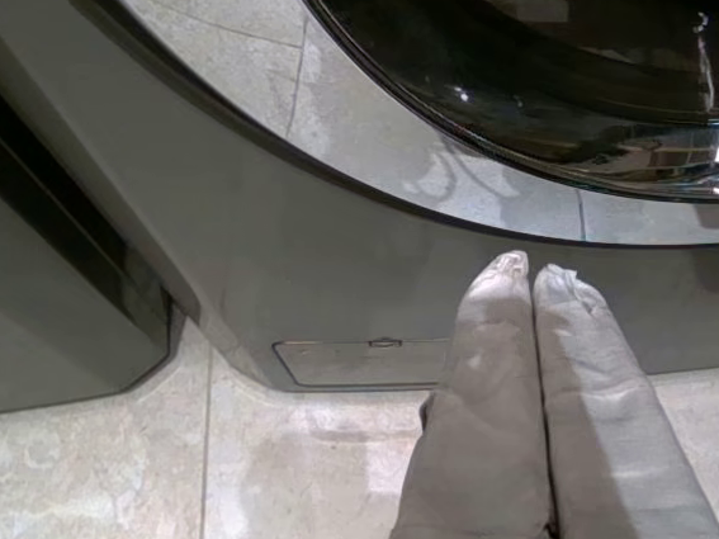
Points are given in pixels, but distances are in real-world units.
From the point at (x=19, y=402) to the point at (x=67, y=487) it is 8.2 cm.
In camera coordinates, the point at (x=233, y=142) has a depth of 35.2 cm.
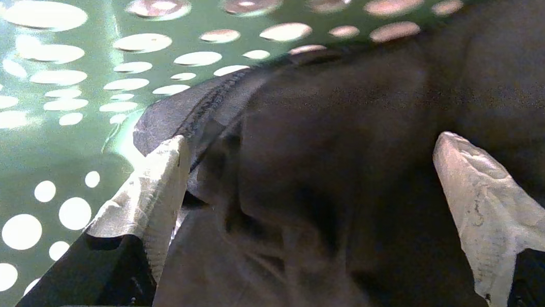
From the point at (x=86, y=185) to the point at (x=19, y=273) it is 5.7 cm.
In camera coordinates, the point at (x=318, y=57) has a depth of 12.9 cm.
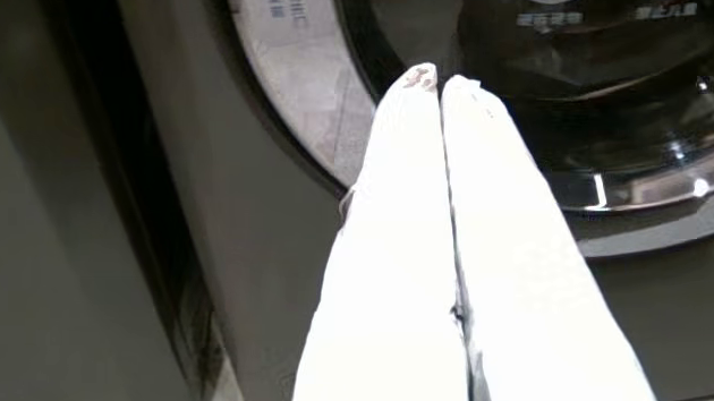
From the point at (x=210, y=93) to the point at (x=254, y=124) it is 3.5 cm.
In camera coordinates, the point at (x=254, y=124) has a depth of 48.2 cm.
